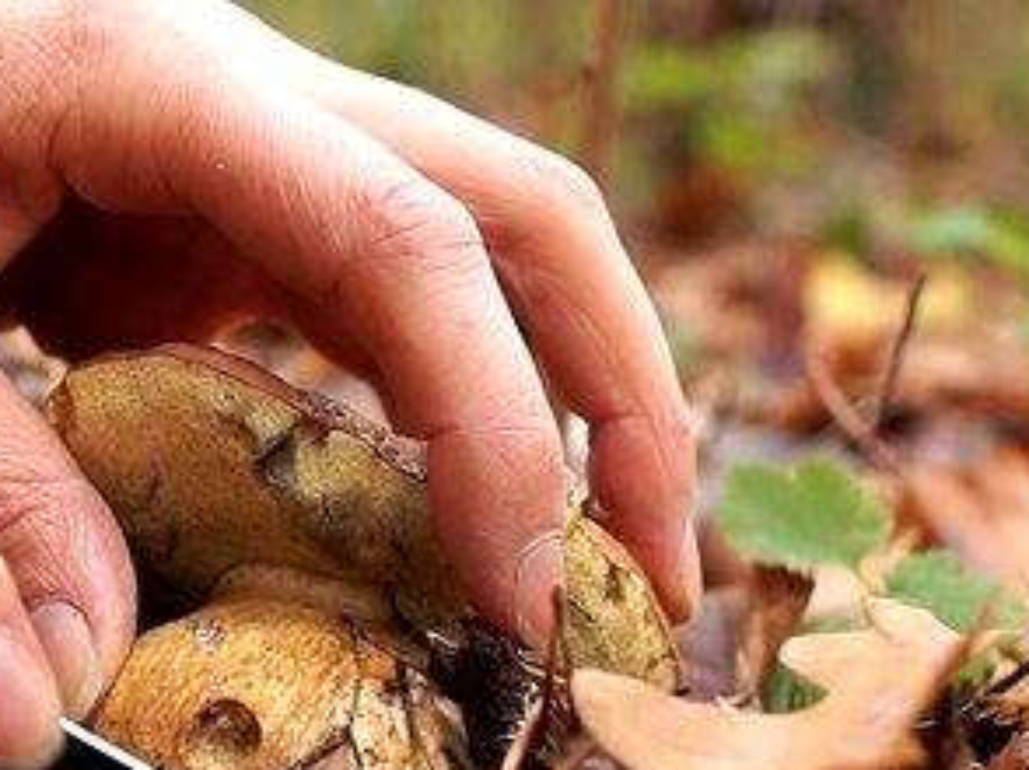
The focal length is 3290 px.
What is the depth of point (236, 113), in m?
0.48
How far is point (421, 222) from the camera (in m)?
0.47
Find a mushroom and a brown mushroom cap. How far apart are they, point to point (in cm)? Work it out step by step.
Mushroom: at (306, 607), depth ≈ 44.6 cm
Brown mushroom cap: at (309, 502), depth ≈ 44.0 cm
Difference across the image ≈ 1.4 cm
Depth difference = 44.6 - 44.0 = 0.6 cm
Total distance = √(difference across the image² + depth difference²) = √(1.4² + 0.6²) = 1.5 cm
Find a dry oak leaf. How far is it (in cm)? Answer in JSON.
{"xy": [750, 743], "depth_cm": 37.6}
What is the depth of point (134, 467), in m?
0.45
